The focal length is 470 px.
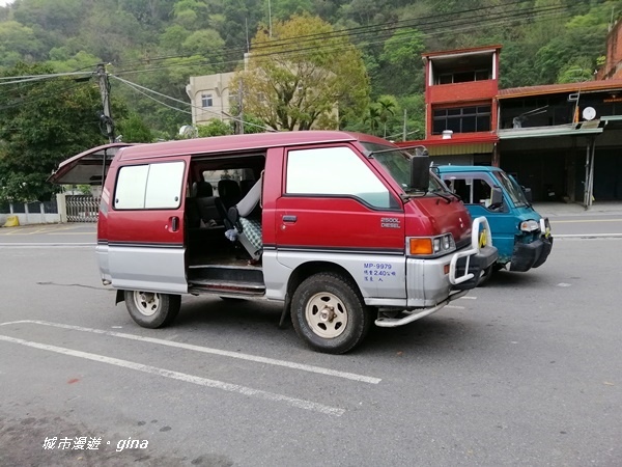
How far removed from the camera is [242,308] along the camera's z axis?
6.86 metres

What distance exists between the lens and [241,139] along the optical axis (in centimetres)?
518

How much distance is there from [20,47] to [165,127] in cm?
1825

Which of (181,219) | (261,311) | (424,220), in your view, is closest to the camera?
(424,220)

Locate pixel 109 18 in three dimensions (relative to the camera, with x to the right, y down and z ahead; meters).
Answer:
(-30.92, -32.99, 72.25)

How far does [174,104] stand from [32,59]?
1554 centimetres

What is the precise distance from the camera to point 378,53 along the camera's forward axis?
180ft

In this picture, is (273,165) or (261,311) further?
(261,311)

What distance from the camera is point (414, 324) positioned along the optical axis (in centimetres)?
570

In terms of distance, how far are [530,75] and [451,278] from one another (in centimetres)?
4630

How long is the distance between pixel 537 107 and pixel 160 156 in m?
26.3

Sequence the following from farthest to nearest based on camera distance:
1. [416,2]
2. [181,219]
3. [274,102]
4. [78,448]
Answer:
1. [416,2]
2. [274,102]
3. [181,219]
4. [78,448]

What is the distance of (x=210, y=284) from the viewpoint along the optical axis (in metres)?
5.56

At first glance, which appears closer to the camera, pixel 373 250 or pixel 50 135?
pixel 373 250

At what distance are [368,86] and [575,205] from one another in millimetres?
16500

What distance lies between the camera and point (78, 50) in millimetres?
60438

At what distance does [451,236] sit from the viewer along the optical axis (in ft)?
14.9

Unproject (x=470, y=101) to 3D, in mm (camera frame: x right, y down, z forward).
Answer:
(9284, -7711, 27484)

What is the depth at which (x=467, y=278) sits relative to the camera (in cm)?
453

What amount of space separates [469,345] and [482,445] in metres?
1.98

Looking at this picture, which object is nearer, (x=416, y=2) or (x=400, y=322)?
(x=400, y=322)

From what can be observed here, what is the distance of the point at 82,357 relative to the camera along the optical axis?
5039mm

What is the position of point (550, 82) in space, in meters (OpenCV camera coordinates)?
(21.84, -13.73, 42.88)
